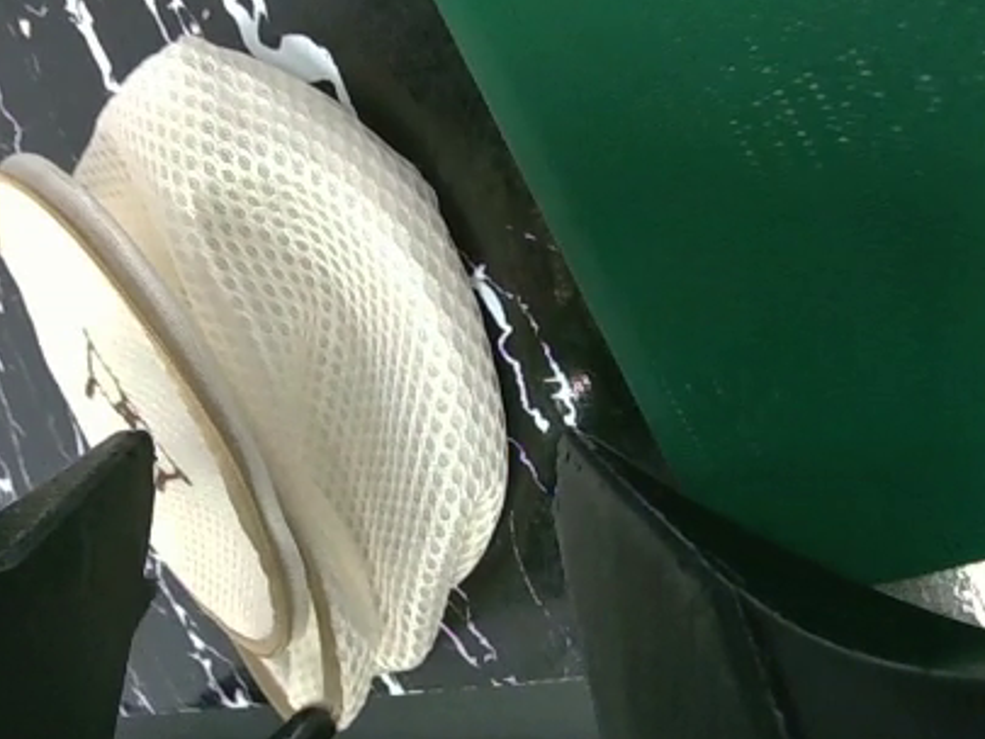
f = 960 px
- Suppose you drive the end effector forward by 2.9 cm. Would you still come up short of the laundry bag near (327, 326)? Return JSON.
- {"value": true}
